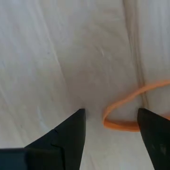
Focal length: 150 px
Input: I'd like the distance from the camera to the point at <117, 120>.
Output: Roughly 4.1 in.
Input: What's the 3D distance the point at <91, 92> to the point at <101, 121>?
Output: About 0.9 in.
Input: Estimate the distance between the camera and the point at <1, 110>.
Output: It's about 4.3 in away.
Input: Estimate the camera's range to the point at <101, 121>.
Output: Looks like 4.1 in.
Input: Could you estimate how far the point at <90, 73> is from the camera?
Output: Approximately 3.8 in.
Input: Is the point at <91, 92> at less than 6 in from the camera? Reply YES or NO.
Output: YES.
